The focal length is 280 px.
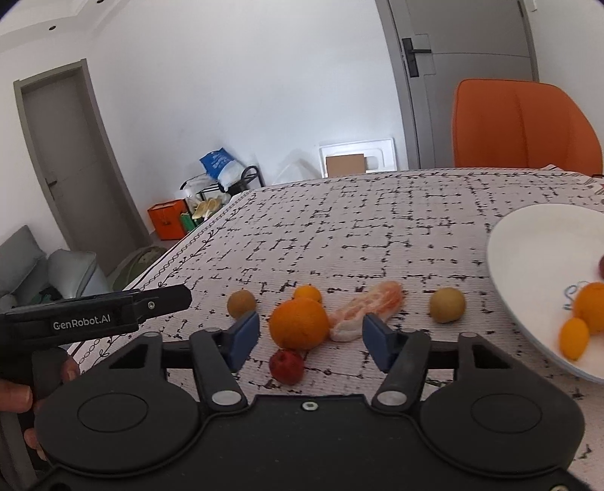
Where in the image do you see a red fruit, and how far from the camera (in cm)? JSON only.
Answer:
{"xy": [286, 366], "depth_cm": 17.0}

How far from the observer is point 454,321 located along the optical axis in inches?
7.16

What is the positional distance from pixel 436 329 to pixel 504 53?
1.688 m

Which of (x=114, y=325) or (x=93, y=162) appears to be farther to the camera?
(x=93, y=162)

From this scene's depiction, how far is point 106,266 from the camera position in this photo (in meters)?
2.050

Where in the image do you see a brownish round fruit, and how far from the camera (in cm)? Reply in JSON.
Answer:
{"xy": [241, 303], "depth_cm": 23.5}

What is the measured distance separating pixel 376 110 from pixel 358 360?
1.583 metres

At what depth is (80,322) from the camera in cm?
10.9

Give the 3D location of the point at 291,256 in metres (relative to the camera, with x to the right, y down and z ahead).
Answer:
(-0.020, 0.008, 0.303)

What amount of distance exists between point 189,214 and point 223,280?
6.602 ft

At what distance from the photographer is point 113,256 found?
6.988 ft

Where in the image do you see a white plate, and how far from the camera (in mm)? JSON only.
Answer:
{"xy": [529, 249], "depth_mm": 194}

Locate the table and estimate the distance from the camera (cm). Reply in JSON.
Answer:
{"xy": [377, 226], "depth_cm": 31.2}

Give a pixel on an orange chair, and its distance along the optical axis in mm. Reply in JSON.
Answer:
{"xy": [524, 125], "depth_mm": 522}

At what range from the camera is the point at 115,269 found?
2143 mm

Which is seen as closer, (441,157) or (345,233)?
(345,233)

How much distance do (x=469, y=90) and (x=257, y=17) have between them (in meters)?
1.478

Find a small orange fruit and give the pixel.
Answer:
(308, 294)

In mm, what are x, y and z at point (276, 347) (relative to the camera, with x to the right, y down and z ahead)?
(-26, 75, 207)

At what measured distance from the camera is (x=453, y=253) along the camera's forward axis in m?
0.242

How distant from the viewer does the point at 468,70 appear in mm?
1120

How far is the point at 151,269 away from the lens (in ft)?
1.225
